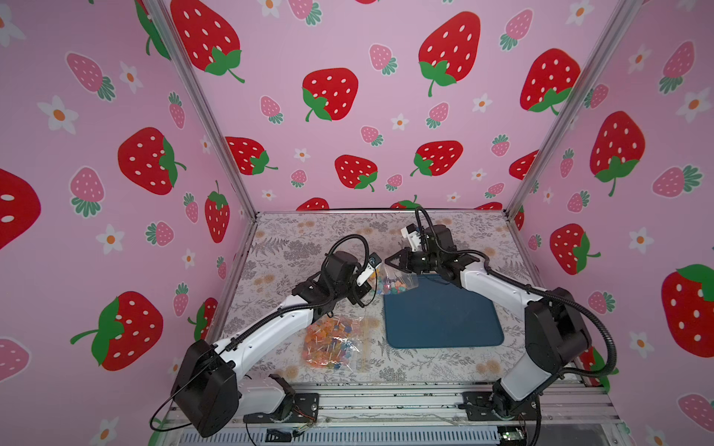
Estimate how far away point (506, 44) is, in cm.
77.9
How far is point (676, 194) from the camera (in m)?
0.592
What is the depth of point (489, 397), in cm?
76.5
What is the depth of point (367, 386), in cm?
82.0
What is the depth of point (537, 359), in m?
0.492
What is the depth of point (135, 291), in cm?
64.2
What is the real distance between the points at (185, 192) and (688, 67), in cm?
127.8
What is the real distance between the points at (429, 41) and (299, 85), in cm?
40.8
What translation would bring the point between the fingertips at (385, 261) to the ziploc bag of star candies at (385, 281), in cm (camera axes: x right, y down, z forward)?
0.5, 7.7, 7.9
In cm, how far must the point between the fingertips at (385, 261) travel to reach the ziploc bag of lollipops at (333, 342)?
30.5
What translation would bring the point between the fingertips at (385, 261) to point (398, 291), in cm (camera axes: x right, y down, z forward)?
4.7, 10.5, 4.7
